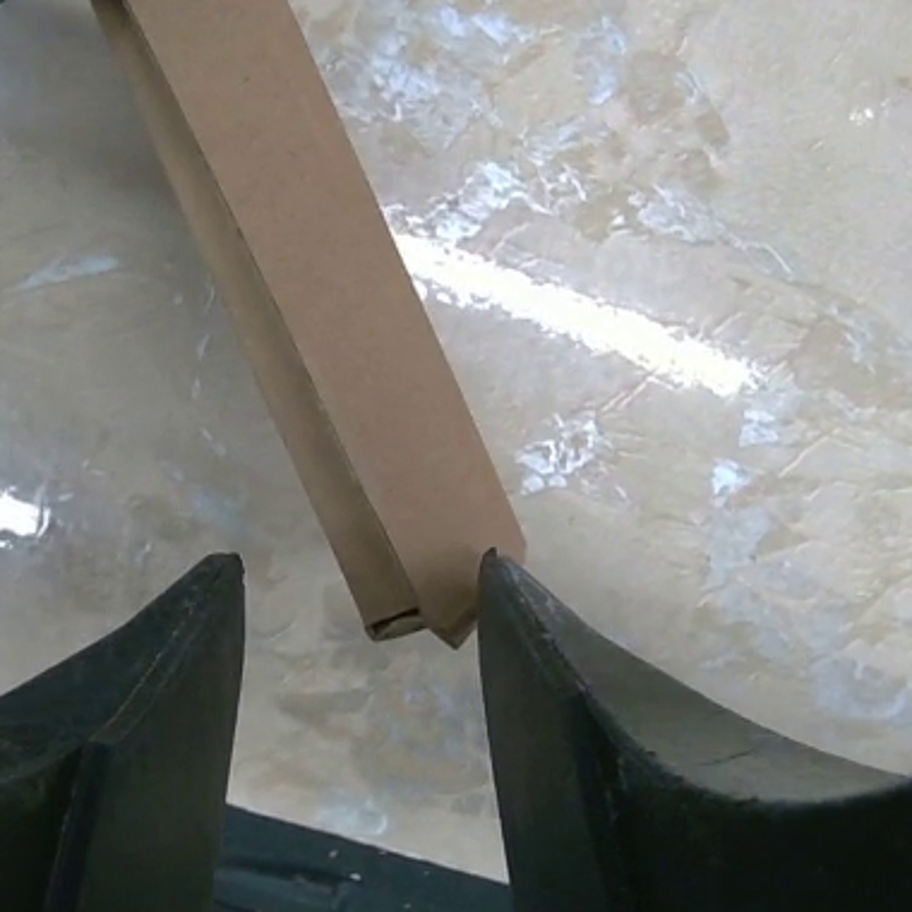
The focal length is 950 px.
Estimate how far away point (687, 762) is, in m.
0.069
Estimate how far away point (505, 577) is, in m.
0.132
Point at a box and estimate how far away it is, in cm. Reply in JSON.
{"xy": [195, 15], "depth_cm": 14.3}
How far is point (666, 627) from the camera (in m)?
0.253
